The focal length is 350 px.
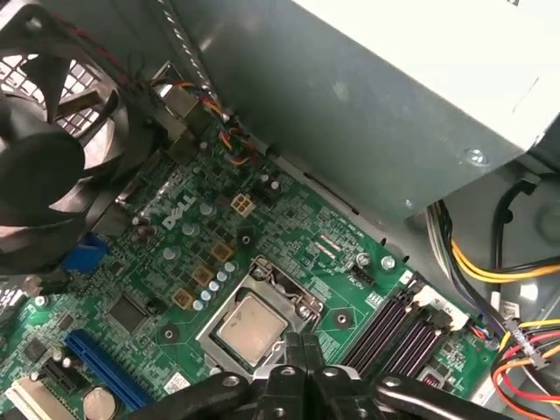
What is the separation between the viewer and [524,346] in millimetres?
162

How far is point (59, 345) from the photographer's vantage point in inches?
8.52

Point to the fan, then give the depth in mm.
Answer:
(44, 157), 125 mm

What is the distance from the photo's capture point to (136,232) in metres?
0.21

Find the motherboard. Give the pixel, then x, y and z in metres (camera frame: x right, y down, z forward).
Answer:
(289,227), at (0.006, 0.008, 0.216)

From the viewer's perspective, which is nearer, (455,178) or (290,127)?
(455,178)

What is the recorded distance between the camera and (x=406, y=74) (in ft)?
0.25

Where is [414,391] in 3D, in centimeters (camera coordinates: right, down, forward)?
(3.7, 4.8, 9.3)

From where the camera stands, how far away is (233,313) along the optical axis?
0.20 m

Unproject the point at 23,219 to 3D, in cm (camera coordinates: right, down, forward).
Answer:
(-10.8, 0.2, 14.4)

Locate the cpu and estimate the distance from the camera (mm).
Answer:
(251, 325), 202 mm

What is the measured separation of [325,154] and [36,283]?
0.18 metres

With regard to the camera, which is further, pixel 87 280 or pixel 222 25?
pixel 87 280

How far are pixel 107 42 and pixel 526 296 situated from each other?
0.27 metres

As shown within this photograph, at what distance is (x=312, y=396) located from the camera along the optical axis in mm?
107

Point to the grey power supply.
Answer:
(367, 105)

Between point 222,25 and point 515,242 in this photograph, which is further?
point 515,242

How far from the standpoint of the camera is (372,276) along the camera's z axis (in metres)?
0.21

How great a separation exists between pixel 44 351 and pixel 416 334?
227 mm

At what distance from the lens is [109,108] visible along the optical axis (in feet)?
0.48

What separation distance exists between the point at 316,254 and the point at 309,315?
0.04 metres
